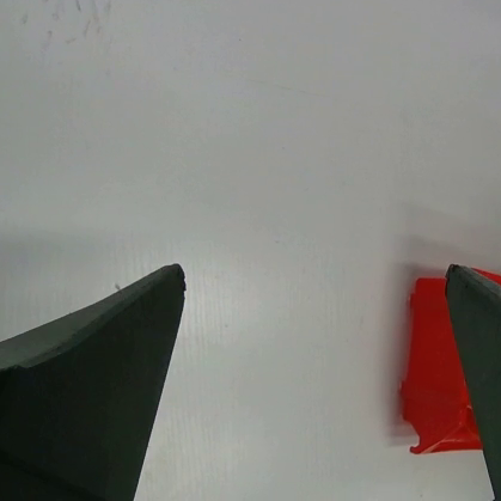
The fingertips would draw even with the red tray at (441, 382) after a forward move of 0.080 metres.
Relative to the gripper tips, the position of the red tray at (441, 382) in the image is lower.
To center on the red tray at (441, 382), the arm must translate right.
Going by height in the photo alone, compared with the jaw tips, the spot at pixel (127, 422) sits lower.
